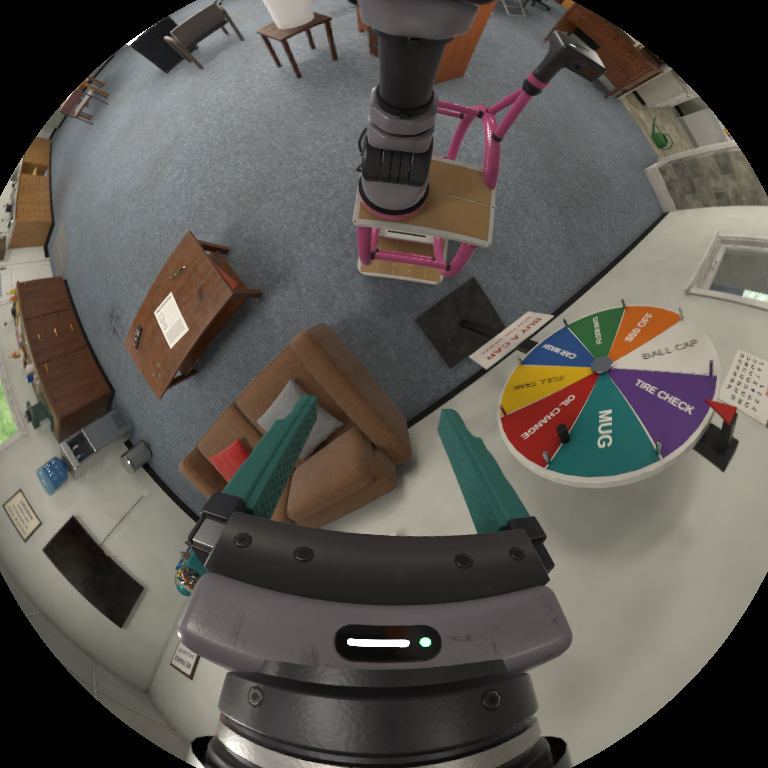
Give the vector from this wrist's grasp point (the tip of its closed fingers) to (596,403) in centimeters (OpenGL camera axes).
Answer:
(43.5, -2.0, -23.1)

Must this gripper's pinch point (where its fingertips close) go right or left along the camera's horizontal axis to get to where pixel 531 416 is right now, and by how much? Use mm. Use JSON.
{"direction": "right", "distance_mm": 341}

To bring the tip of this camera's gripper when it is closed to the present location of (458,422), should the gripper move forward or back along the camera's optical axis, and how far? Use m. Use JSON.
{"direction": "back", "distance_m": 0.021}

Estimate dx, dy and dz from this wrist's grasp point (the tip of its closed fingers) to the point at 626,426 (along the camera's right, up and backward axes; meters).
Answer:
(0.431, -0.055, -0.139)

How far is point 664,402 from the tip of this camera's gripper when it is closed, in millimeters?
510

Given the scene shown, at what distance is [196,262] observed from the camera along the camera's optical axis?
104.9cm

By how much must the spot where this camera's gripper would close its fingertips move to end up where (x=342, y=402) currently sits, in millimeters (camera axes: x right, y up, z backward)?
(-187, -65, -1000)

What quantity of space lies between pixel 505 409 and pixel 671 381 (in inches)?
16.53

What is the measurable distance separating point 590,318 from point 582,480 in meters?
0.559

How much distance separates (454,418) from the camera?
151mm

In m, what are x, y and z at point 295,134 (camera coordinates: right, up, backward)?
(-0.640, 1.803, -1.154)

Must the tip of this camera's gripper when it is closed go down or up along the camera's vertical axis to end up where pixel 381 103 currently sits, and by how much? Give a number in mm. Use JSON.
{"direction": "up", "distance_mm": 380}

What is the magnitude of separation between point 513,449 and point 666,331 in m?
0.490

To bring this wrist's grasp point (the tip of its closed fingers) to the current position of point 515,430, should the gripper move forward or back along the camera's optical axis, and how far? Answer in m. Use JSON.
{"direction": "forward", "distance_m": 0.359}

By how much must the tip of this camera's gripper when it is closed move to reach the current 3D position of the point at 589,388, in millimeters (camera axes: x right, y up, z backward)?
(454, 10, -272)

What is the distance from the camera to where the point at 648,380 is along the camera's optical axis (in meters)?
0.316

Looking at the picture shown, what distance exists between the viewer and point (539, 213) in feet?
4.451

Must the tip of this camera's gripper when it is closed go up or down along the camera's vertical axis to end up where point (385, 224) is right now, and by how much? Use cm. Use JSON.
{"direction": "up", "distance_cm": 43.1}

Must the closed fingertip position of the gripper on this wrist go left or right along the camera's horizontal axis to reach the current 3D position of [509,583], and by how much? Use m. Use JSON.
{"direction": "right", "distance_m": 0.032}

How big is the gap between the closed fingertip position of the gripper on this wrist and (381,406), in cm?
116.6
